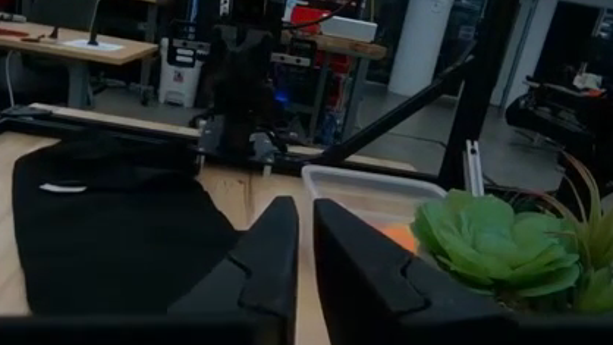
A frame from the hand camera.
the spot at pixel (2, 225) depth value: 0.46m
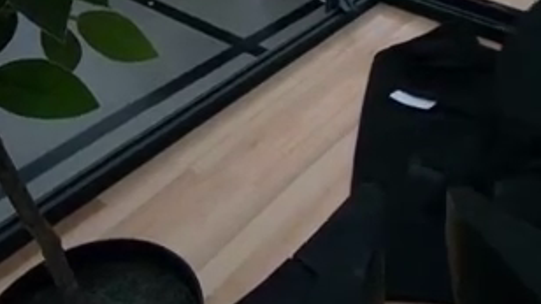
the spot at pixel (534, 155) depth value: 0.26m
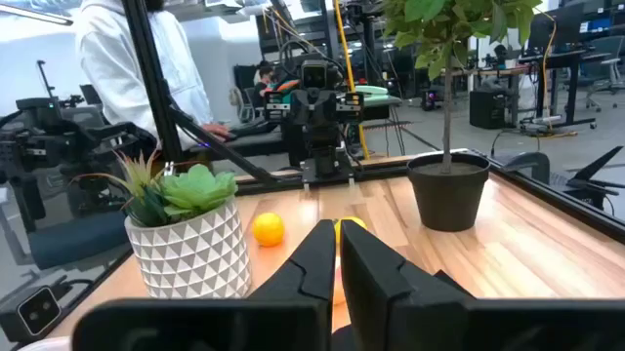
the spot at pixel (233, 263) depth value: 0.38m
